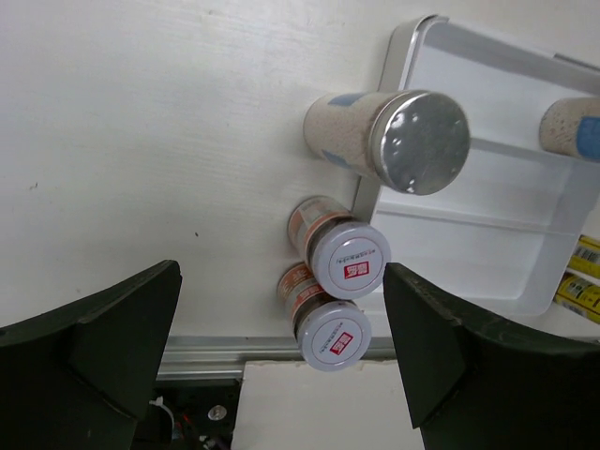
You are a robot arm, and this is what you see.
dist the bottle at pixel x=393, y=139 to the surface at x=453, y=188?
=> 22.2 cm
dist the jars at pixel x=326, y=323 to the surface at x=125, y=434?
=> 20.3 cm
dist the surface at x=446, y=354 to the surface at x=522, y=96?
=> 38.5 cm
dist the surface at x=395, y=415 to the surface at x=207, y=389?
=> 25.2 cm
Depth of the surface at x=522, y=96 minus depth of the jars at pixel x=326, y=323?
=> 7.9 cm
